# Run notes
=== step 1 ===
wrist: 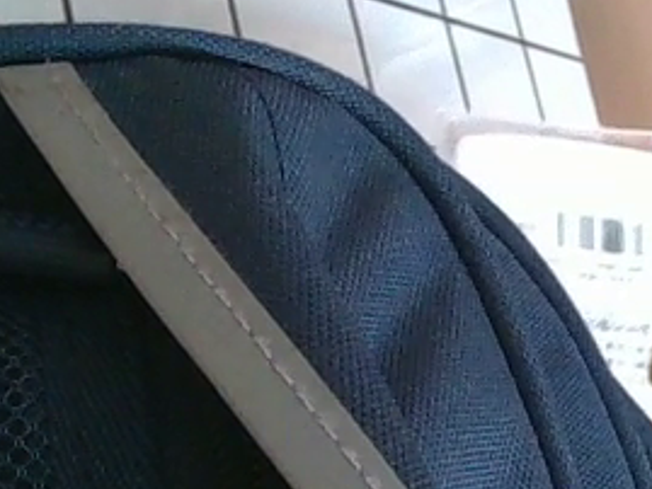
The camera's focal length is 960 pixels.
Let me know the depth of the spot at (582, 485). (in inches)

Around 5.0 inches.

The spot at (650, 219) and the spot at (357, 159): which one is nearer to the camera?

It looks like the spot at (357, 159) is nearer.

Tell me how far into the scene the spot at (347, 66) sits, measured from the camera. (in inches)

Around 23.0 inches.

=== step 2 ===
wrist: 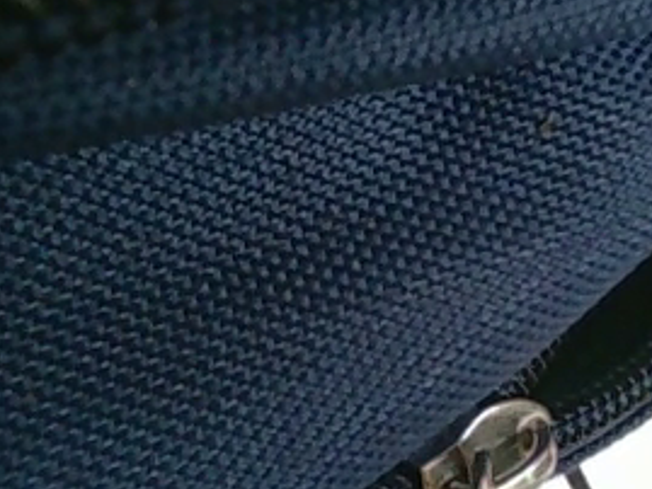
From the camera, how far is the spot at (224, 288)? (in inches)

The spot at (224, 288) sits about 2.8 inches away.

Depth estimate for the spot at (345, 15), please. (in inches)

Depth: 2.6 inches.

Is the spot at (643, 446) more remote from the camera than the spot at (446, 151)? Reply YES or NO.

YES

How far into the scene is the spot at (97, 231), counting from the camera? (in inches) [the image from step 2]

Its depth is about 2.7 inches.

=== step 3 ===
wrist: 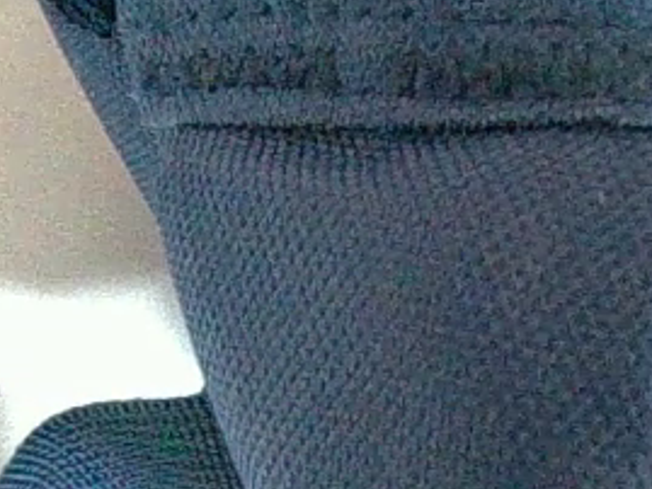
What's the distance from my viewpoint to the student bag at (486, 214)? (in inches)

Roughly 2.4 inches.

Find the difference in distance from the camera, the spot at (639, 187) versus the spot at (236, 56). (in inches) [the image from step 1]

Roughly 6.6 inches farther from the camera.

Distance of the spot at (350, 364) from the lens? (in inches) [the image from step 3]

It's 2.5 inches away.

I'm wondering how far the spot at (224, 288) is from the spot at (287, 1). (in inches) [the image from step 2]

Around 0.8 inches.

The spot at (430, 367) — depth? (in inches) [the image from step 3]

Roughly 2.4 inches from the viewpoint.

